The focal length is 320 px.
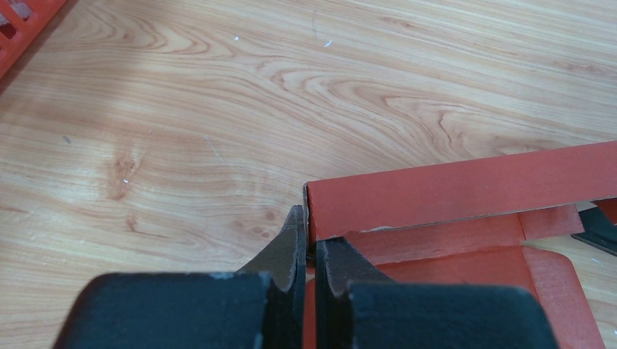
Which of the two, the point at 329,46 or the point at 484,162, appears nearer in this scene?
the point at 484,162

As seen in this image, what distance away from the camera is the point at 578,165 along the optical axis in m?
0.11

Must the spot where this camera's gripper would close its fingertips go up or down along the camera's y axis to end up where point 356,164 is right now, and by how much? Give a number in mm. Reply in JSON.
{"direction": "up", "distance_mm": 25}

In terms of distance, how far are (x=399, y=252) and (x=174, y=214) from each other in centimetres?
12.9

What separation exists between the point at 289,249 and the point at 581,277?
7.81 inches

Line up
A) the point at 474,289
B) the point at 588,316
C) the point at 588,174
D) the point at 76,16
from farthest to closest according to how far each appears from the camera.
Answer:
the point at 76,16 > the point at 588,316 > the point at 588,174 > the point at 474,289

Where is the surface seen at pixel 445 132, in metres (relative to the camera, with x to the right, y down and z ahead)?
(0.088, -0.030, 0.210)

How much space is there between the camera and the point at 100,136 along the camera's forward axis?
0.624 feet

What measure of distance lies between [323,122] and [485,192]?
11.9cm

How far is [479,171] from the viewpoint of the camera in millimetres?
109

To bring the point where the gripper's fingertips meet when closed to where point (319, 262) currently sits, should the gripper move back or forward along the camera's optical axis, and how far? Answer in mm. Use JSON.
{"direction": "back", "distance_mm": 64}

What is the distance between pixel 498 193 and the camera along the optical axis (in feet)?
0.35

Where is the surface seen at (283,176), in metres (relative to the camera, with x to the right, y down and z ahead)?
(-0.019, -0.001, 0.192)

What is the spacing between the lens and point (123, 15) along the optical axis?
0.22 meters

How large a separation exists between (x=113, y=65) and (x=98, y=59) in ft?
0.04

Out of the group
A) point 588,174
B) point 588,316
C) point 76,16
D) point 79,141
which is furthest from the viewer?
point 76,16

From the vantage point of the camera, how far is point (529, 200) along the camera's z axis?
10.4cm

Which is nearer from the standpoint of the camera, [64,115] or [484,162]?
[484,162]

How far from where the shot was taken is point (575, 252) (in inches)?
7.58

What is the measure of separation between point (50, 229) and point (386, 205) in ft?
0.60

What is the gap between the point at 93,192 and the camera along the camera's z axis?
0.591ft

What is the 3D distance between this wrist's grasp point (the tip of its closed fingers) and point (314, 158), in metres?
0.06

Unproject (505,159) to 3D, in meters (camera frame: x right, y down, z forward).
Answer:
(0.068, -0.006, 0.111)

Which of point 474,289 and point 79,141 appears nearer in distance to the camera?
point 474,289

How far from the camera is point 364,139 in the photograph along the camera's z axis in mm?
203

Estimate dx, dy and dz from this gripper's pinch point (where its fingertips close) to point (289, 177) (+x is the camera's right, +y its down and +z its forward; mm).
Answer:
(-14, -18, 43)
